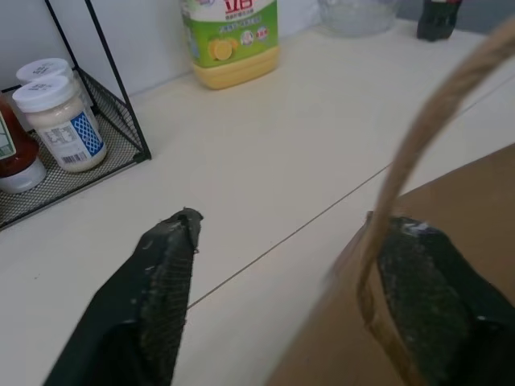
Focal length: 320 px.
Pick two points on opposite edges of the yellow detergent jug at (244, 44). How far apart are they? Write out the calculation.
Real size ≈ 14.1 cm
Opposite edges: (188, 44), (278, 44)
Size in pixels = 278 - 188 = 90 px
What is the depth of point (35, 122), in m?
0.33
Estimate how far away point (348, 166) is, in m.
0.34
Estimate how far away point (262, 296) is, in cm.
24.4
